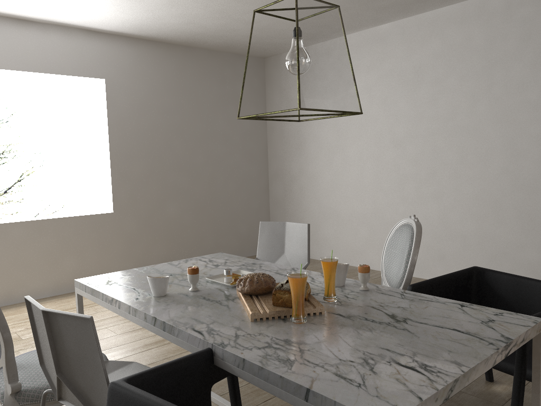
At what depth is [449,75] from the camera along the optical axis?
3975 mm

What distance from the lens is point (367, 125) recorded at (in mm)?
4643

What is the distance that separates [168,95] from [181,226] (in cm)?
137

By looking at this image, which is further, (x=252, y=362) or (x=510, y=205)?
(x=510, y=205)

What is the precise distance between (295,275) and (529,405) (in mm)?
1360

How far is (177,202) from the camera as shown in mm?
4969

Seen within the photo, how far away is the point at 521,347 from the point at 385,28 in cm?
355

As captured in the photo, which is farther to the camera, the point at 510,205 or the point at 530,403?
the point at 510,205

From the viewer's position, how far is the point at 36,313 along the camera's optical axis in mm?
1385

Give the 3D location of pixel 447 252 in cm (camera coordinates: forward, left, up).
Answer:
(412, -156, -44)

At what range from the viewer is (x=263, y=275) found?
1820mm

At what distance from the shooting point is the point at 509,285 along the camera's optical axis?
2046mm

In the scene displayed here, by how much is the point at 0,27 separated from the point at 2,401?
3.32 metres

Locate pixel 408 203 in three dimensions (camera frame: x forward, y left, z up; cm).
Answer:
(438, -129, -1)

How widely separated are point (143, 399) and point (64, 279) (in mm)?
3543

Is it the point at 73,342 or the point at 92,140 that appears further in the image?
the point at 92,140

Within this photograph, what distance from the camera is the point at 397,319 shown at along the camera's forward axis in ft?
5.08

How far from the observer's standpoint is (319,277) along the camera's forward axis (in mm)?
2149

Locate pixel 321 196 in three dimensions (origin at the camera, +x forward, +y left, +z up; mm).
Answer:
(5184, -564, 67)

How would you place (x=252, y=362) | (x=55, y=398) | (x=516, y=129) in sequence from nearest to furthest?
(x=252, y=362), (x=55, y=398), (x=516, y=129)

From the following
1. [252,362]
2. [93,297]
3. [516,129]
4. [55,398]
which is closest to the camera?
[252,362]

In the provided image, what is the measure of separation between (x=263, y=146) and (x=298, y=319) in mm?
4345

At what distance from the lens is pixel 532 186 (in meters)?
3.56
